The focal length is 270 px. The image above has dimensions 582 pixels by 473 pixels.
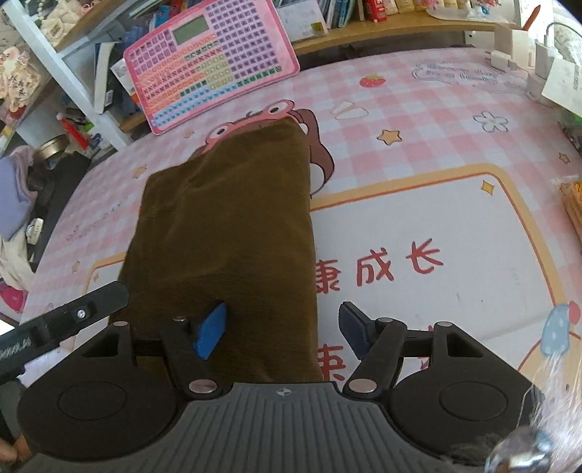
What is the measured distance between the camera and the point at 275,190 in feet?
0.601

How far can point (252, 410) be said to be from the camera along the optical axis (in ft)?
0.162

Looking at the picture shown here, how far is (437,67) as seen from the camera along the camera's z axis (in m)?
0.289

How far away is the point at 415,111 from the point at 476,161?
0.100 m

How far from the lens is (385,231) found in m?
0.193

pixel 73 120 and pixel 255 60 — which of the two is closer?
pixel 255 60

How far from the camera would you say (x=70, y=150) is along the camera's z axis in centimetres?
62.1

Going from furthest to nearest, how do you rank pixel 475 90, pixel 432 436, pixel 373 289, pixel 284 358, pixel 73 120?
pixel 73 120 → pixel 475 90 → pixel 373 289 → pixel 284 358 → pixel 432 436

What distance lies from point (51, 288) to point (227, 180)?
44.3 cm

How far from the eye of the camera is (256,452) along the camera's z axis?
0.038m

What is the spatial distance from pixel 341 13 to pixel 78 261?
0.652m

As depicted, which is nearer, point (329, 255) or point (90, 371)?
point (90, 371)

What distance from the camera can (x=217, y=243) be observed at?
168 millimetres

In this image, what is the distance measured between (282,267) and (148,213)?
137 millimetres

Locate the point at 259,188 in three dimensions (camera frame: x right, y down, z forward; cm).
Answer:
(-1.5, -3.7, 18.3)

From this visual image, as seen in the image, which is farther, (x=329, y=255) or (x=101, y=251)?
(x=101, y=251)

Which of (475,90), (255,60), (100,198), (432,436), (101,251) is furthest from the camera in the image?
(100,198)

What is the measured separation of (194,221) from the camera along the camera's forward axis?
18.3cm

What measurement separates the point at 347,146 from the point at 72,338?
0.413 m

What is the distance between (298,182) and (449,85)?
10.61 inches

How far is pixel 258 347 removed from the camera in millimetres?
137

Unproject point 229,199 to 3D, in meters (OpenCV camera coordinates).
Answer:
(-0.035, -0.029, 0.182)

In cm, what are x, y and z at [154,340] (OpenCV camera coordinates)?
(-3.9, 3.0, 7.3)
